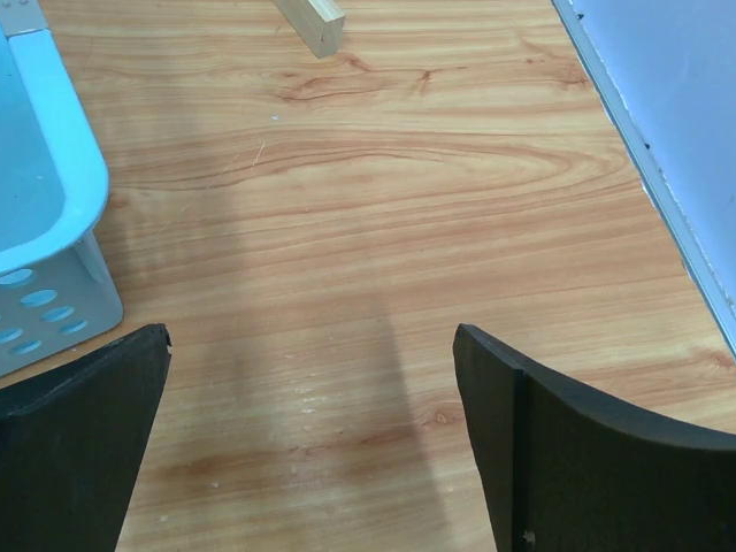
Input: How much farther than pixel column 5, row 105 is pixel column 677, row 106 from the camera?
Output: Around 11.6 centimeters, I think.
Input: I'm checking: pixel column 452, row 150 further than 17 centimeters from the camera? True or false?
Output: true
Input: pixel column 31, row 196 further than 10 centimeters from cam
True or false?
Output: true
Input: Work out how far pixel column 262, row 240 is from the camera's viewpoint.
Output: Roughly 20.8 centimeters.
